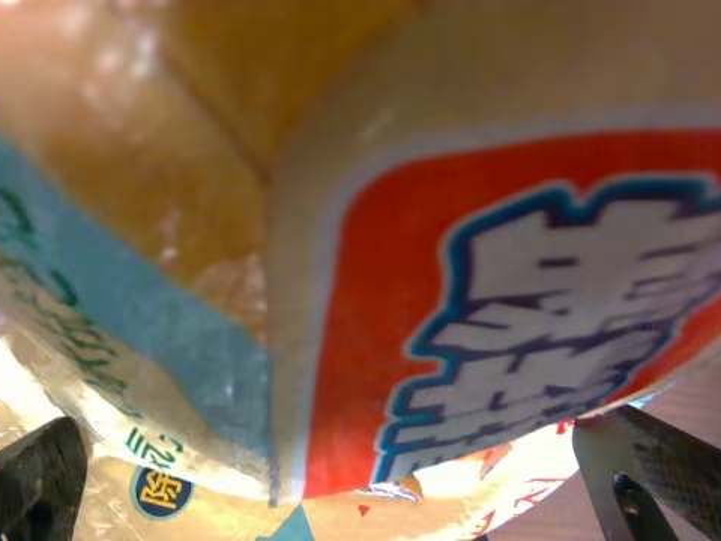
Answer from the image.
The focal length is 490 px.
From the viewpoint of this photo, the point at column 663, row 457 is 7.3 centimetres away.
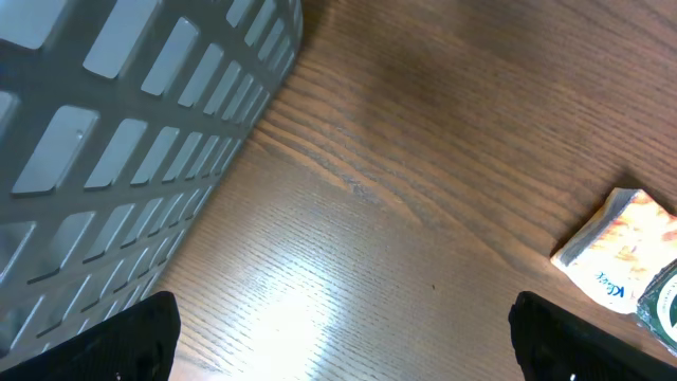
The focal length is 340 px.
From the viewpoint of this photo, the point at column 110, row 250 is 16.7 centimetres away.
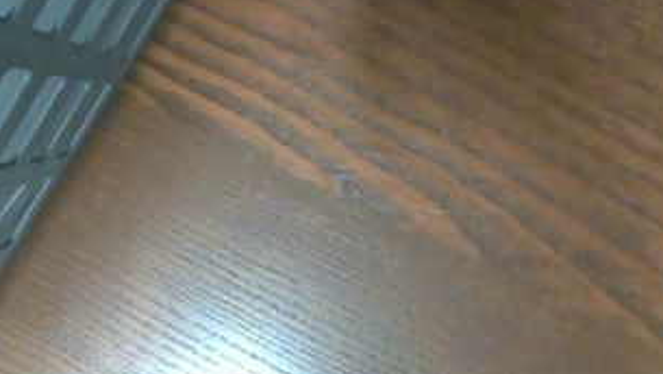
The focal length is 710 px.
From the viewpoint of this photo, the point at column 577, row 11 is 26.8 centimetres away.
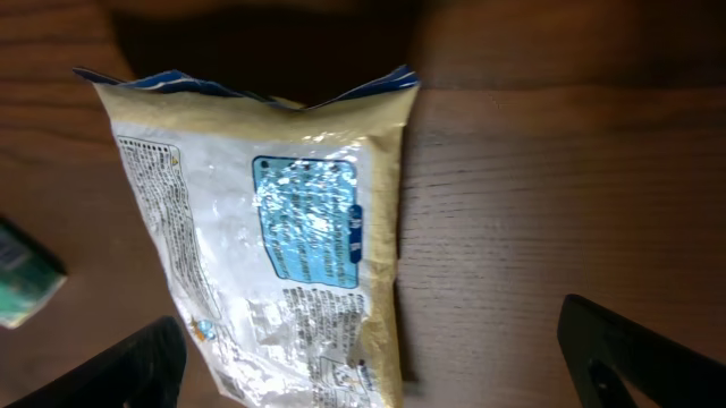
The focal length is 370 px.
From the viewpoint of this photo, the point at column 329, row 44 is 13.4 centimetres away.
